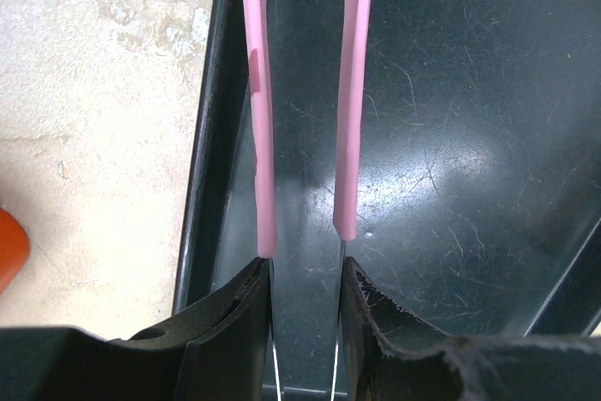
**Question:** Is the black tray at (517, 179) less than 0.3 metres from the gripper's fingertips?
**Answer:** yes

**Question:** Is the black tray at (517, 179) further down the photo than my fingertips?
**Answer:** no

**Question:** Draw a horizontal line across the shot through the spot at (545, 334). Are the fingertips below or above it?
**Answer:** above

